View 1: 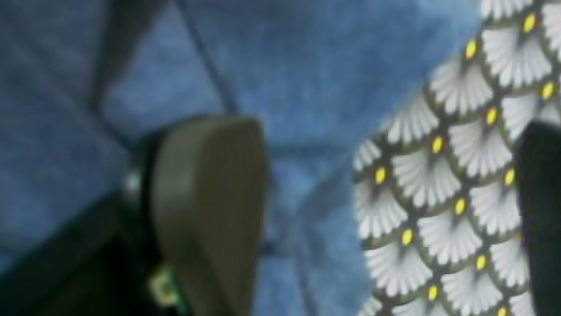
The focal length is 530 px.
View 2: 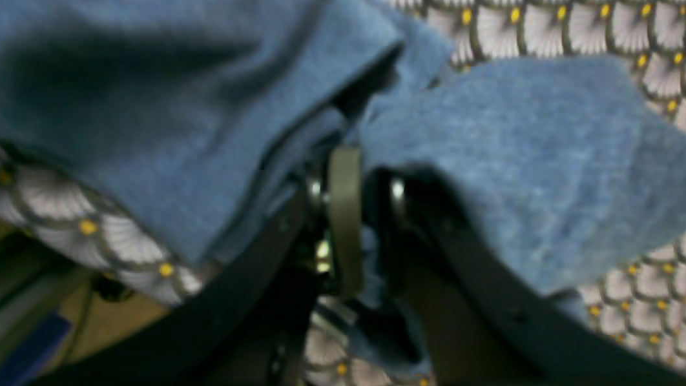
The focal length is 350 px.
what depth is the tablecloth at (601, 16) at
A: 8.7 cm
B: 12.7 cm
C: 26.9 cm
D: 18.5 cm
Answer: D
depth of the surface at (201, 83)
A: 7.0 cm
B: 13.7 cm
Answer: B
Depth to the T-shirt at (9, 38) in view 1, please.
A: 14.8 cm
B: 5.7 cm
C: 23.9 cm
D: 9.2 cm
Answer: A
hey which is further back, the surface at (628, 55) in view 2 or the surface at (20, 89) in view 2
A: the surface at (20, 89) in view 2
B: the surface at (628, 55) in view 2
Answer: B
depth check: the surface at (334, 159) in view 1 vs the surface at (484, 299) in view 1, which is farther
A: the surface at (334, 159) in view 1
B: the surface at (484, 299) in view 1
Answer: B
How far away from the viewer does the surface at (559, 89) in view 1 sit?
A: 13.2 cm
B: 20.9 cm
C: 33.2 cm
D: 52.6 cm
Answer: B
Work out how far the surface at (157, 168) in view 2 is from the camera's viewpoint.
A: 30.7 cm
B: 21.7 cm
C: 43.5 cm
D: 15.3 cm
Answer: D
